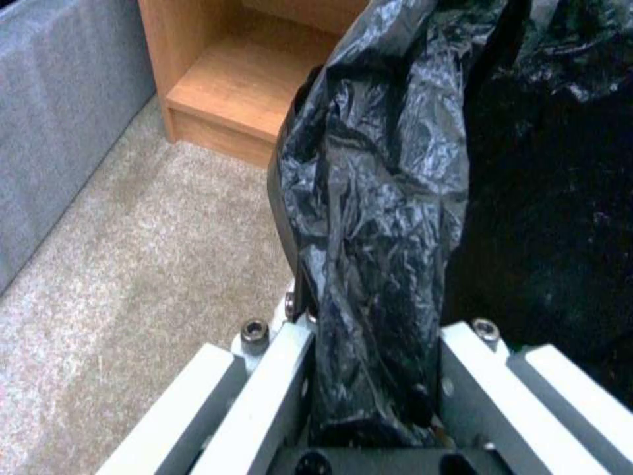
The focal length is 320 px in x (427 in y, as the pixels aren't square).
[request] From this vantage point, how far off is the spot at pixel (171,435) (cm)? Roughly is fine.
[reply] Somewhere near 7cm.
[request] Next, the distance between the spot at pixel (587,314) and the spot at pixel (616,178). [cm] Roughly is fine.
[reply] Best guess: 7cm.
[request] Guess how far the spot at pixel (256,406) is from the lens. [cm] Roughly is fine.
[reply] Estimated at 8cm.
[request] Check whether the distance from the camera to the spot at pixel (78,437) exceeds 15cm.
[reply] yes
